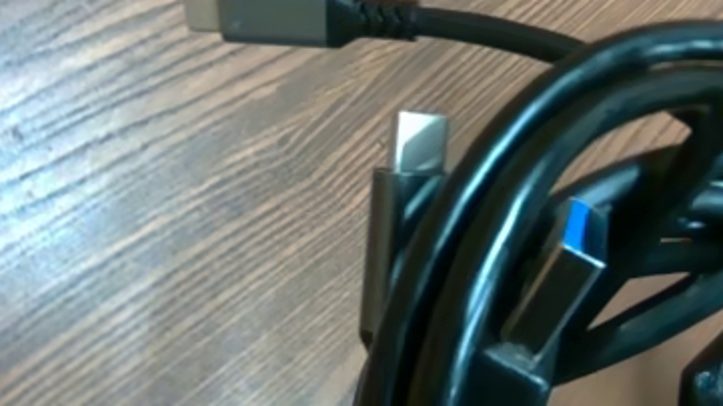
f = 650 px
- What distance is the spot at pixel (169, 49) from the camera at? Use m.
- 0.261 m
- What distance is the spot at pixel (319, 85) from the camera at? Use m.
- 0.287 m
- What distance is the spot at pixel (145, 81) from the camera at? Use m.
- 0.255 m
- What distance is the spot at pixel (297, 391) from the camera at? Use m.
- 0.262 m
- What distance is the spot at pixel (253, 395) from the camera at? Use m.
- 0.254 m
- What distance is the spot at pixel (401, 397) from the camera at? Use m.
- 0.075 m
